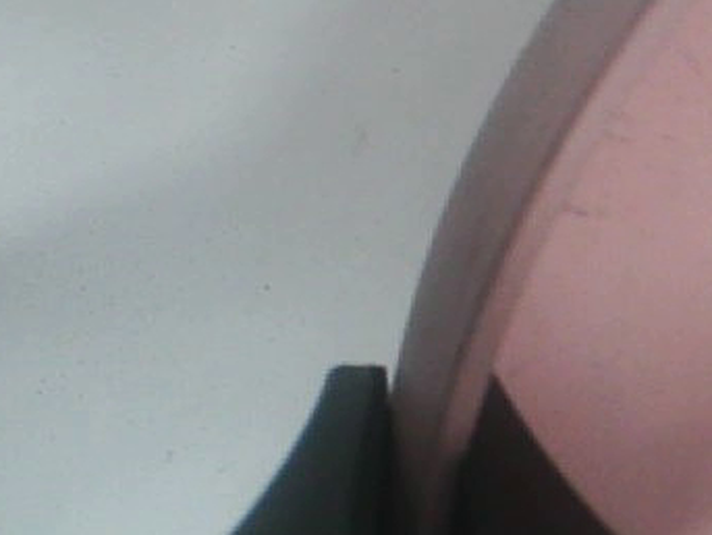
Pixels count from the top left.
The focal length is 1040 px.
Operator: From where this photo was taken, how far away is the point at (700, 494)?
Robot: 12.6 cm
Operator: What's the depth to the point at (603, 175)?
Robot: 10.4 cm
Operator: Depth difference? the point at (127, 195) vs. the point at (692, 442).
Robot: 10.7 cm
Operator: closer one? the point at (534, 324) / the point at (25, 515)
Robot: The point at (534, 324)
Operator: Under 16 cm from the camera, the point at (333, 110)?
Robot: Nope
Operator: What distance is there between the point at (603, 175) and the point at (333, 110)?
Robot: 14.2 cm
